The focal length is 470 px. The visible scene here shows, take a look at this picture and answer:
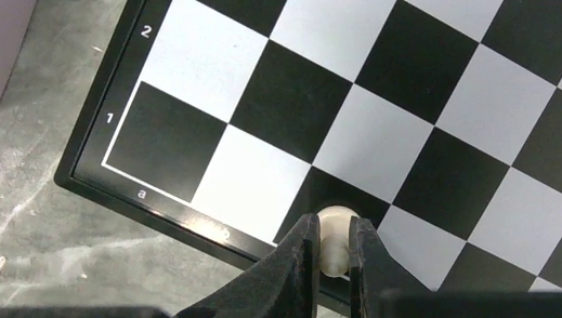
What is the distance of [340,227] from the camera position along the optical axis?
0.515ft

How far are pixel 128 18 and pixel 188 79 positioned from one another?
27 mm

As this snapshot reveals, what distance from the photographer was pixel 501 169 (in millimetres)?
158

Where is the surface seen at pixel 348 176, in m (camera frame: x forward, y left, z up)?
(0.164, -0.024, -0.006)

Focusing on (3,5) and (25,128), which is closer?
(3,5)

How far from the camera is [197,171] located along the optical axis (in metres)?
0.169

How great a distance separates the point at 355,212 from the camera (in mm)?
166

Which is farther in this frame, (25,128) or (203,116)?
(25,128)

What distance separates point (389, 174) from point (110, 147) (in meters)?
0.096

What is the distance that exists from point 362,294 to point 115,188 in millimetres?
114

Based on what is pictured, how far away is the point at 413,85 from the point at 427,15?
0.077 feet

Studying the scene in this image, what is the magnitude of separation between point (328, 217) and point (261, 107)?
0.044 metres

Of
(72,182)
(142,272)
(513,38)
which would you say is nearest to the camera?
(513,38)

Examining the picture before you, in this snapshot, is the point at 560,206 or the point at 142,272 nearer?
the point at 560,206

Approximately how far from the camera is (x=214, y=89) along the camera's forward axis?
0.163 metres

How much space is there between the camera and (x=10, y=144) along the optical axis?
19.2cm

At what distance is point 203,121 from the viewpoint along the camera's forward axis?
0.544ft

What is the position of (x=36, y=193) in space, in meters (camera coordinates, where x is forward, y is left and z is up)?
(0.194, 0.092, -0.013)

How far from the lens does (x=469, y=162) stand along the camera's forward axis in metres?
0.158

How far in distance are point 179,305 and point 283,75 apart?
0.341 ft

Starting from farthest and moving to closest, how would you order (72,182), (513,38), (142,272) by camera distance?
(142,272)
(72,182)
(513,38)

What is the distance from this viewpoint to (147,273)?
0.196m

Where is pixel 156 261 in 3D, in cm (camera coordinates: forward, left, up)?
(19.5, 4.8, -4.1)
